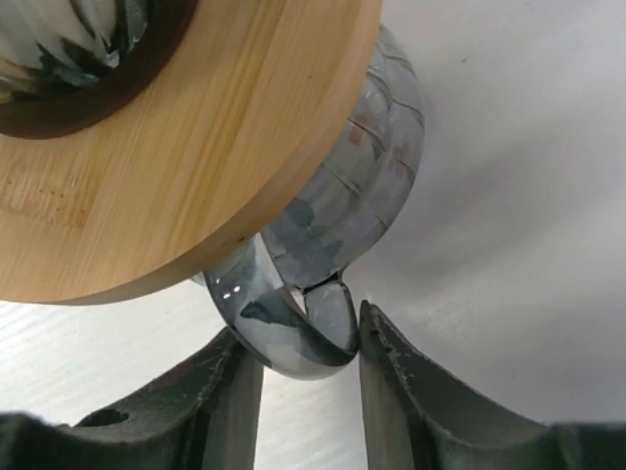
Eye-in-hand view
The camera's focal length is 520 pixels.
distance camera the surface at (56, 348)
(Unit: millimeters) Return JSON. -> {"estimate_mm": 216}
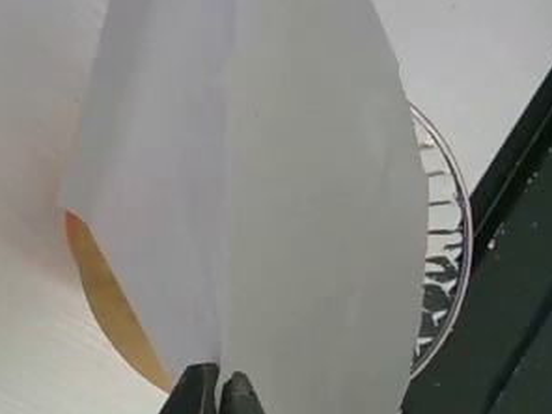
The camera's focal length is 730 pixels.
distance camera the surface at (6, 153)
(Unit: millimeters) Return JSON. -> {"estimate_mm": 347}
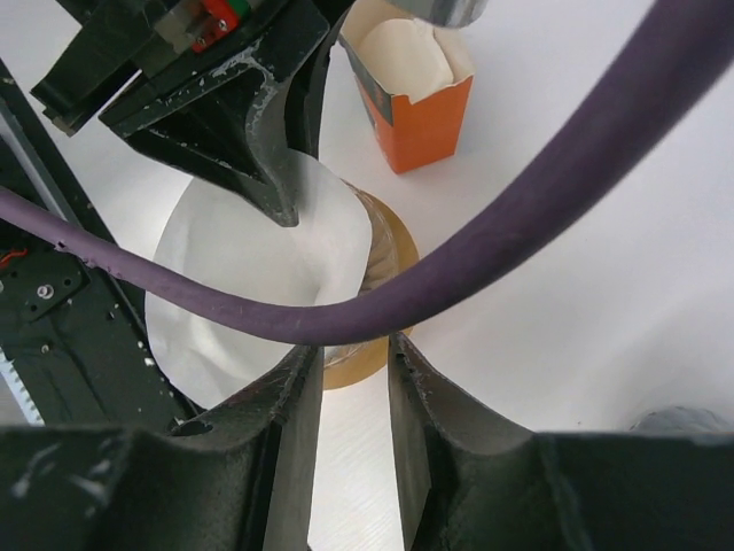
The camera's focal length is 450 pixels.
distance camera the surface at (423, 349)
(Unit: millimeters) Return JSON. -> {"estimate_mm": 382}
